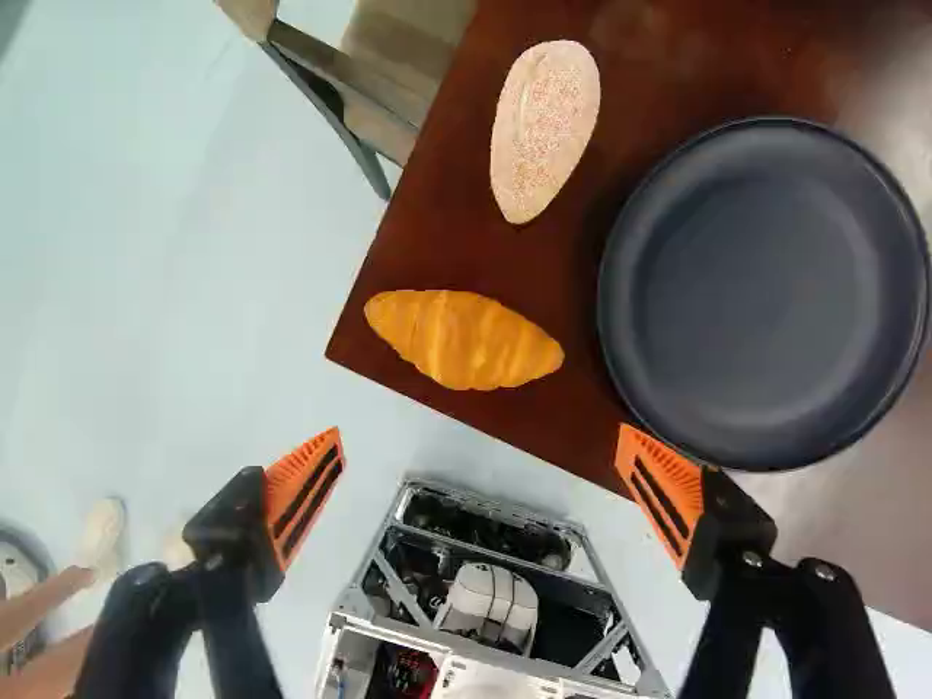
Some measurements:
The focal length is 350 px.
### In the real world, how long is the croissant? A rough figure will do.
12 centimeters.

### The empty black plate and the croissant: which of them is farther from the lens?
The empty black plate.

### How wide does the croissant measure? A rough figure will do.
7 centimeters.

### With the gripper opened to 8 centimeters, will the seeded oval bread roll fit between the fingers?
Yes.

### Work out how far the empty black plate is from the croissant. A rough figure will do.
23 centimeters.

